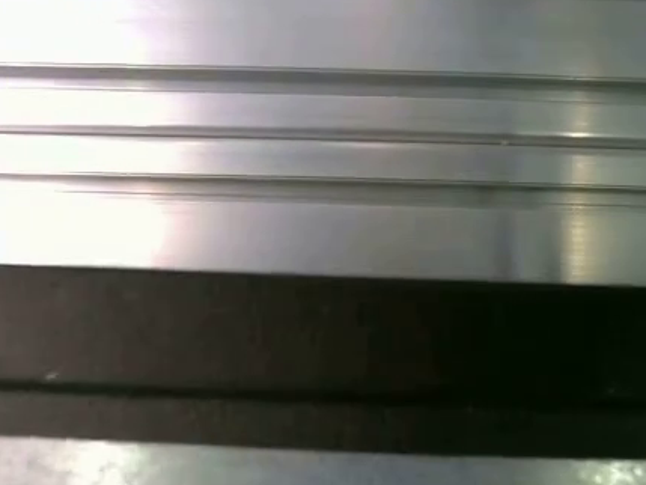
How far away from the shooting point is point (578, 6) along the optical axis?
0.712 ft

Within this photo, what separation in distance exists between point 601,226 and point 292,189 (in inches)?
4.59

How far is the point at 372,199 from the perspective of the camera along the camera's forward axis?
8.83 inches

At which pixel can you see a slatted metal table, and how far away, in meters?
[339,91], 0.223 meters

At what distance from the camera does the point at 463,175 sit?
221 mm

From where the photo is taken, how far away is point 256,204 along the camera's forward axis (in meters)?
0.227

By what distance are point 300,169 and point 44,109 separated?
3.85 inches

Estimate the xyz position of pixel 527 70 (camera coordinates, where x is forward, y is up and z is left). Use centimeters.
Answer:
(21.8, 6.4, -7.6)

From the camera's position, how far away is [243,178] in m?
0.228

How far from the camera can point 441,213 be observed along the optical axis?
223 mm

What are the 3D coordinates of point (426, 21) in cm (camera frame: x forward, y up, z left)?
(22.0, 8.1, -3.8)

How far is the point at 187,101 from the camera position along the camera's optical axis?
22.7cm

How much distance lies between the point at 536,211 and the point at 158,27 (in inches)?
6.14

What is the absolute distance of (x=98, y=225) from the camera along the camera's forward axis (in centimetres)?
23.0

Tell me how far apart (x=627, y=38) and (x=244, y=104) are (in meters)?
0.144
